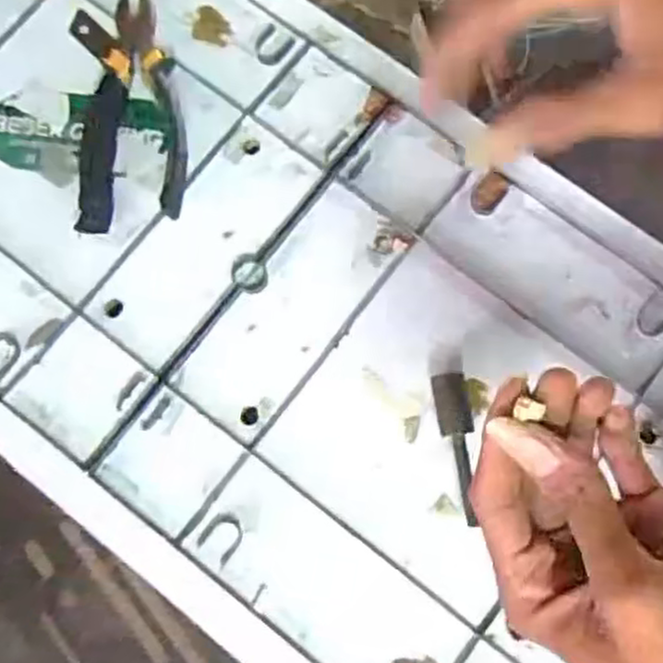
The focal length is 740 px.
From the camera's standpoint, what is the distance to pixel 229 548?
1.385 feet

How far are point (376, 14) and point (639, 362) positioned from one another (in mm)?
291

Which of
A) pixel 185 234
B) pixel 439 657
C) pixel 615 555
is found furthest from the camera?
pixel 185 234

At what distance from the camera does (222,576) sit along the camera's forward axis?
42.0cm

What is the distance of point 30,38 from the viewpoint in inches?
18.92

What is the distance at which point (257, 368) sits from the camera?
43.9cm

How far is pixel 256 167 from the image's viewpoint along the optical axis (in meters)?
0.46

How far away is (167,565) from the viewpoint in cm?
42.2

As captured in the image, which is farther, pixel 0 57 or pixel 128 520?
pixel 0 57

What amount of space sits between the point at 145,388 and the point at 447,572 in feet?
0.66

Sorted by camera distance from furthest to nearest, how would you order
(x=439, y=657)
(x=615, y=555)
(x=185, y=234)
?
(x=185, y=234) → (x=439, y=657) → (x=615, y=555)

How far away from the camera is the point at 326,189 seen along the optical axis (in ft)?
1.49

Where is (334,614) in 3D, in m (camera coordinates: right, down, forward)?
(0.002, 0.154, 0.416)

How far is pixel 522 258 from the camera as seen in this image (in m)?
0.45

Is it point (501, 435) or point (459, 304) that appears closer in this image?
point (501, 435)

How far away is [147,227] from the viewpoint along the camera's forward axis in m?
0.45

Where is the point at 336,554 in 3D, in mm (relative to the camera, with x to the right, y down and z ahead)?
(3, 124, 421)

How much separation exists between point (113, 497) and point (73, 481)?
2.4cm

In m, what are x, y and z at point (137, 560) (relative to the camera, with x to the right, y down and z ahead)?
(-0.107, 0.126, 0.423)

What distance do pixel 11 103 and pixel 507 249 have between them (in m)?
0.33

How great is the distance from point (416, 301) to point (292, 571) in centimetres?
17.0

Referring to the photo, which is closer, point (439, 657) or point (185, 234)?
point (439, 657)
